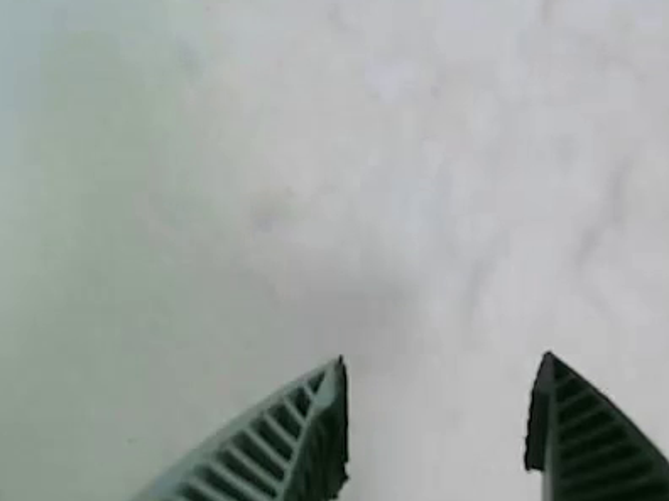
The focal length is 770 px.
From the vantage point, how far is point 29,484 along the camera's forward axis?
0.554 feet

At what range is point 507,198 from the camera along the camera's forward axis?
157 millimetres

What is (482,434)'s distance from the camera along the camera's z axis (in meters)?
0.152

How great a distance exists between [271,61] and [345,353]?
0.067m

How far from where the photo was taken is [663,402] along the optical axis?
14.7 cm

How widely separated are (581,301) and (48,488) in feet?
0.388

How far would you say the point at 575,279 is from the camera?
15.3cm

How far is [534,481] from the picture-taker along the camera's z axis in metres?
0.149

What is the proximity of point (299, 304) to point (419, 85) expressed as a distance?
0.054 m

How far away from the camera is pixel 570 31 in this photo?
160 millimetres

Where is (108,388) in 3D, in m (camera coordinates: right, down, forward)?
(-0.048, 0.030, 0.168)

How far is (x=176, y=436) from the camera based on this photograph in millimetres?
163

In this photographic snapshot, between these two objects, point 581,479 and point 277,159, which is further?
point 277,159

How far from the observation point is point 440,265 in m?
0.158

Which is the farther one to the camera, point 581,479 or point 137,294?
point 137,294

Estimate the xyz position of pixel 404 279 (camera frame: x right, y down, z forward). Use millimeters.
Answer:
(15, 6, 159)

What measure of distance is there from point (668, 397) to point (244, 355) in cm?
8.5

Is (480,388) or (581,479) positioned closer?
(581,479)

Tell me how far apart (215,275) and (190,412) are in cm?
2.9

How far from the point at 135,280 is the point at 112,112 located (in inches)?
1.54

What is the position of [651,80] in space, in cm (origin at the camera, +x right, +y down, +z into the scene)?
(6.5, -3.5, 15.5)
